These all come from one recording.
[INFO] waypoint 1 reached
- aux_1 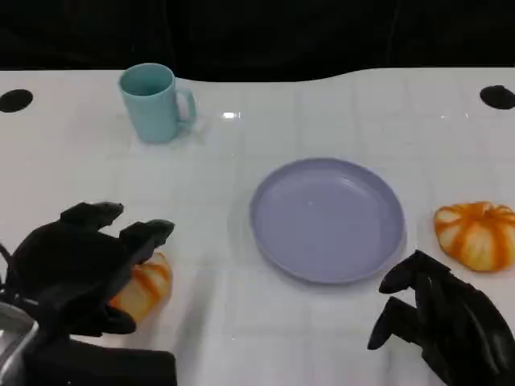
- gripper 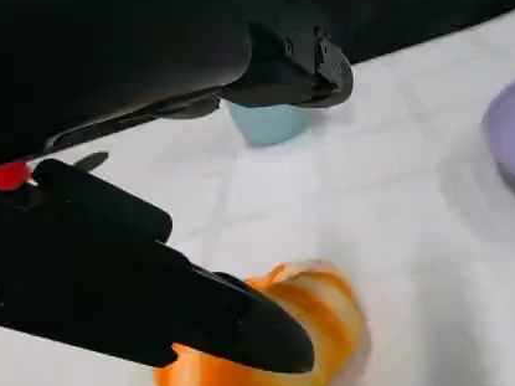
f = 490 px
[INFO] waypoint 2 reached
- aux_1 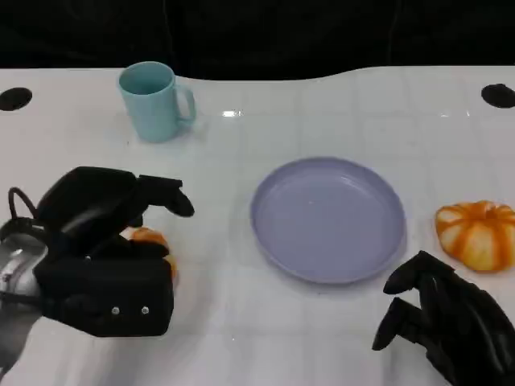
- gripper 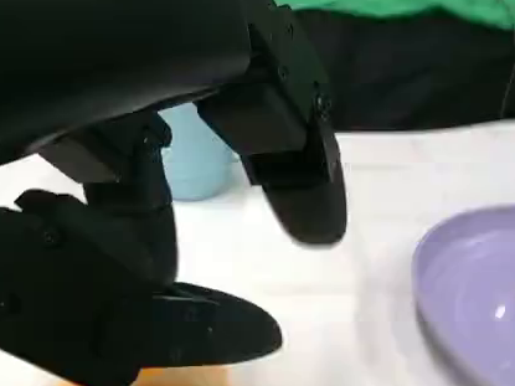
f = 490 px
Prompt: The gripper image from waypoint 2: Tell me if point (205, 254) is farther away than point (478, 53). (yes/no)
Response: no

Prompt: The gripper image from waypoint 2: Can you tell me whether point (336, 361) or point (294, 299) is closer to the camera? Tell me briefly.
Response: point (336, 361)

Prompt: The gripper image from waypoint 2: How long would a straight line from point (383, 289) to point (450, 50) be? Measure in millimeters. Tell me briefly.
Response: Looks like 513 millimeters.

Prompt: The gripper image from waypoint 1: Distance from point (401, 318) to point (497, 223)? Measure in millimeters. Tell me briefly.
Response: Estimated: 87 millimeters.

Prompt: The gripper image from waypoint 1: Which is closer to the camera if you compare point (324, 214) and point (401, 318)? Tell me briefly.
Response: It looks like point (401, 318) is nearer.

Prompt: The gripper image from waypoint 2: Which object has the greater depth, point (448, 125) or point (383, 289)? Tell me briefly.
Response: Point (448, 125), it's more distant.

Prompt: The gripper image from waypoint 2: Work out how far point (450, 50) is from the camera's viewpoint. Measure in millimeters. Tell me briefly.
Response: About 706 millimeters.

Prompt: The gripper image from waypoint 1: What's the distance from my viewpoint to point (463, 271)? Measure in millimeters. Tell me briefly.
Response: The depth is 261 millimeters.

